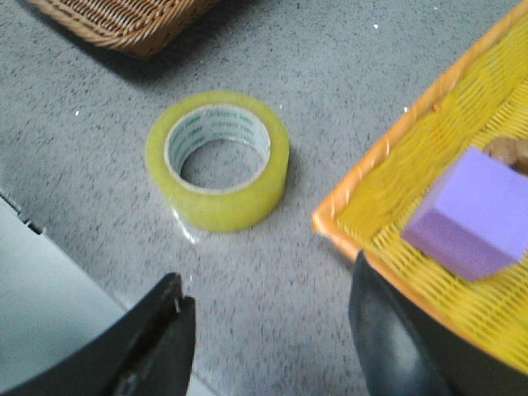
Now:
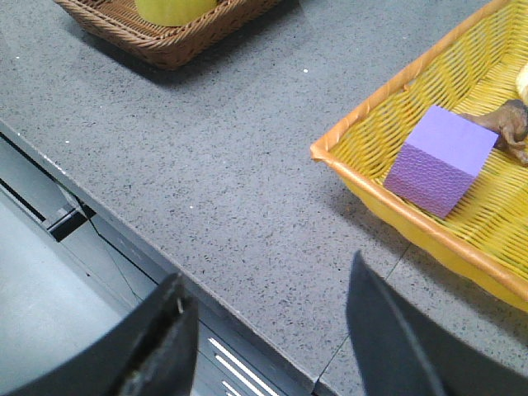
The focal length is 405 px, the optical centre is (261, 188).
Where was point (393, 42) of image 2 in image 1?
[419, 15]
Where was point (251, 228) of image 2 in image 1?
[240, 285]
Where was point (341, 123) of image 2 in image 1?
[353, 173]
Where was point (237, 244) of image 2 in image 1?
[224, 307]
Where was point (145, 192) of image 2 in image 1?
[115, 237]
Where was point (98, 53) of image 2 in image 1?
[55, 33]
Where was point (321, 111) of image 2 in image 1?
[327, 119]
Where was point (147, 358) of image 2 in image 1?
on the gripper
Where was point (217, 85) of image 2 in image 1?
[201, 81]
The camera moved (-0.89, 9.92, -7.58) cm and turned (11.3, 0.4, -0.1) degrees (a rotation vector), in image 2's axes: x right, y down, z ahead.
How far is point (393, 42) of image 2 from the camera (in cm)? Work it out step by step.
Same point in image 1: (419, 15)
Lens distortion: small
Without the rotation = (419, 15) rotated by (-11.3, -0.4, 0.1) degrees = (407, 104)
Shift in y = 104 - 42 = 62 px
Pixels from centre = 104 - 188 = -84 px
Depth = (focal length * move down - pixels from centre * move ahead) / shift = (405 * 9.92 - (-84) * (-7.58)) / 62 = (4017.6 - 636.72) / 62 = 3380.88 / 62 = 54.5 cm
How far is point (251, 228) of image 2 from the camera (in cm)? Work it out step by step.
Same point in image 1: (240, 285)
Lens distortion: small
Without the rotation = (240, 285) rotated by (-11.3, -0.4, 0.1) degrees = (235, 375)
Shift in y = 375 - 228 = 147 px
Pixels from centre = 375 - 188 = 187 px
Depth = (focal length * move down - pixels from centre * move ahead) / shift = (405 * 9.92 - 187 * (-7.58)) / 147 = (4017.6 - (-1417.46)) / 147 = 5435.06 / 147 = 37.0 cm
